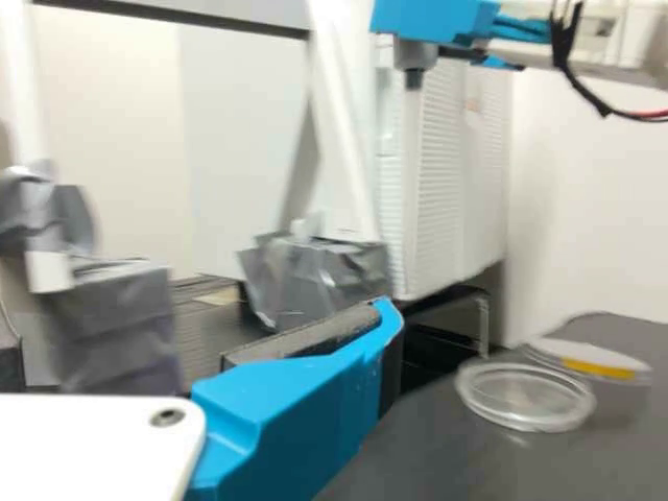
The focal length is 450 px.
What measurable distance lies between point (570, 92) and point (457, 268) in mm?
326

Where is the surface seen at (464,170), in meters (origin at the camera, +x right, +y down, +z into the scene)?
(0.166, -0.102, 0.581)

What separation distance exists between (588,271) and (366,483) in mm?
565

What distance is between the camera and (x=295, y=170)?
568mm

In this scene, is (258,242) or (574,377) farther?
(258,242)

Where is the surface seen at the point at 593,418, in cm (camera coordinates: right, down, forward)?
(18.3, 11.8, 32.6)

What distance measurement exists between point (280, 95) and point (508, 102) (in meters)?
0.350

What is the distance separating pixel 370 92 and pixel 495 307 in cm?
48.1

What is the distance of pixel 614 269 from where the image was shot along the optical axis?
66.4cm

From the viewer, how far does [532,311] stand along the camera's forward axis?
29.74 inches

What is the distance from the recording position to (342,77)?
478mm

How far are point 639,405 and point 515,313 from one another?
0.448m

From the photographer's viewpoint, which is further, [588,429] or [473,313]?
[473,313]

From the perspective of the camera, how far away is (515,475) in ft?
0.874

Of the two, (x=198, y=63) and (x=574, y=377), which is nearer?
(x=574, y=377)

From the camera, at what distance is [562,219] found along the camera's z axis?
0.703m

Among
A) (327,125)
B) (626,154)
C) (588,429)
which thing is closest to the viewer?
(588,429)

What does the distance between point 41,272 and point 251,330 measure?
0.975 feet

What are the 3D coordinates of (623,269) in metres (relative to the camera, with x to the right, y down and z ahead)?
(0.412, 0.027, 0.656)

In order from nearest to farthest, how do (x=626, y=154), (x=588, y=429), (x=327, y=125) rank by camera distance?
(x=588, y=429) → (x=327, y=125) → (x=626, y=154)

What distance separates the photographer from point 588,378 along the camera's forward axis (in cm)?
36.1

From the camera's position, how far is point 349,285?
45.0cm

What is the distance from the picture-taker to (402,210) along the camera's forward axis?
49.0 centimetres
